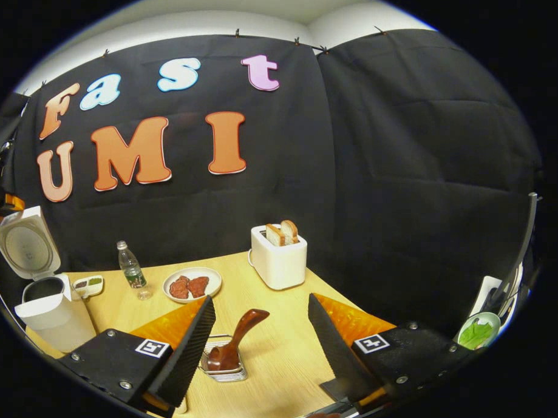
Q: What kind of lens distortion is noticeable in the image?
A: The image shows strong fisheye distortion, with a curved view and dark corners.
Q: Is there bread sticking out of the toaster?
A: Yes, slices of bread are protruding from the top of the toaster.
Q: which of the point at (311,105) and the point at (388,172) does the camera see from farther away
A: the point at (311,105)
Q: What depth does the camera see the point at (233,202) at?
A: 815 mm
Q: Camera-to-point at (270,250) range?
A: 502 mm
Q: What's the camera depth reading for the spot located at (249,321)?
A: 222 mm
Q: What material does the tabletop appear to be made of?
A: The tabletop appears to be made of light-coloured wood.
